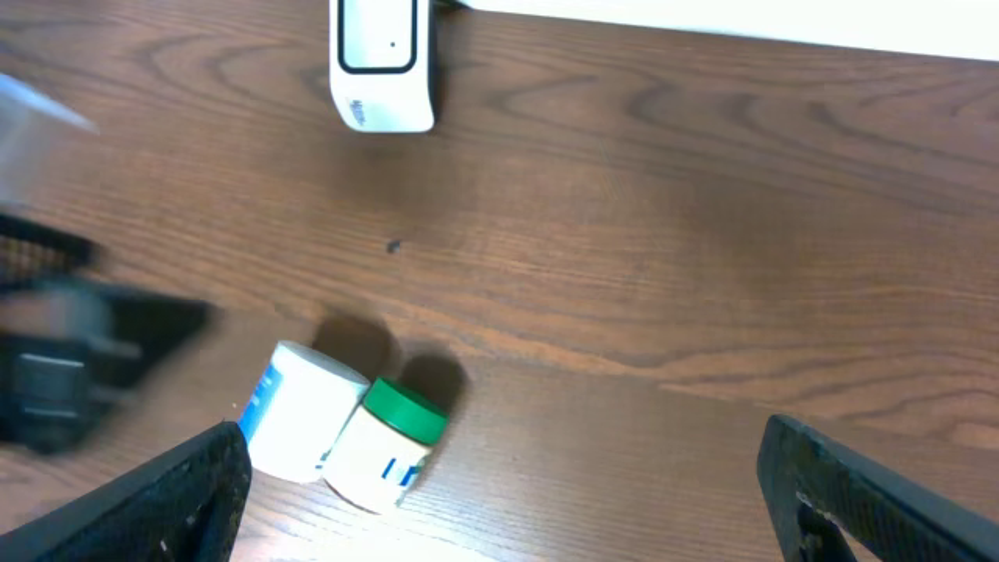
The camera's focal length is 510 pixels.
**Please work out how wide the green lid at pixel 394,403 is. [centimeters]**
That'd be about 3.2 cm.

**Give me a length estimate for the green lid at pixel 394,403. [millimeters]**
Estimated 65 mm.

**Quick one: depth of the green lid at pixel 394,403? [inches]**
15.0 in.

